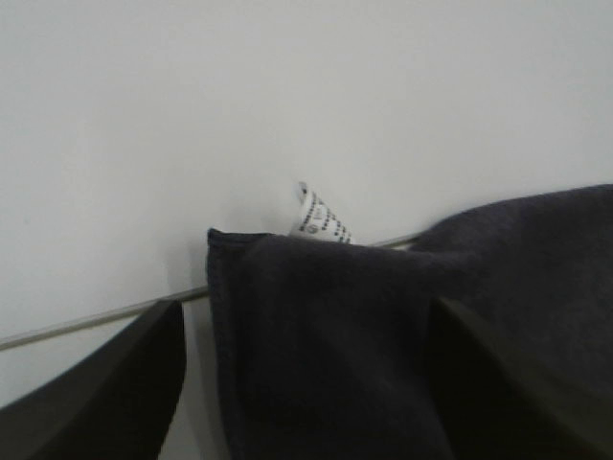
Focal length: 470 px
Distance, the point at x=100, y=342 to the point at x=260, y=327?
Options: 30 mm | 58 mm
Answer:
58 mm
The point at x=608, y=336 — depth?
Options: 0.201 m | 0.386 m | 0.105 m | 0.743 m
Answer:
0.201 m
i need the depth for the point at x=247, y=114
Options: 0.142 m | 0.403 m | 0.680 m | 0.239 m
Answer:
0.239 m
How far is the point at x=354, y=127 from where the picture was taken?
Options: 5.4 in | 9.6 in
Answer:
9.6 in
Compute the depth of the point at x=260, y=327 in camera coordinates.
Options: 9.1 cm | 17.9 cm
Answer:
17.9 cm
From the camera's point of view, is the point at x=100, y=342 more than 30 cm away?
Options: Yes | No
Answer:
No
